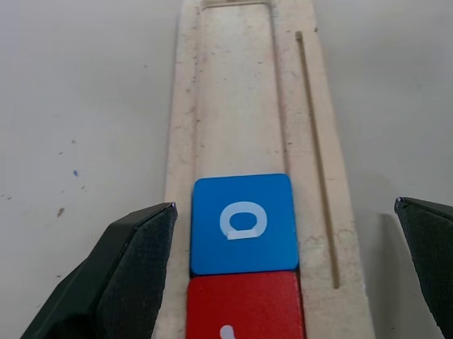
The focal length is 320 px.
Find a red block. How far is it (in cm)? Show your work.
Location: (245, 330)
Opposite edges: (187, 329), (302, 329)
Span in the image = 302 - 187 = 115 px
Real span ≈ 3.1 cm
Depth = focal length × real span / span in the image = 320 × 3.1 / 115 = 8.6 cm
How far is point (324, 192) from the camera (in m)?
0.105
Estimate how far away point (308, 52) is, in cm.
13.0
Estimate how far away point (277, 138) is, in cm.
11.9
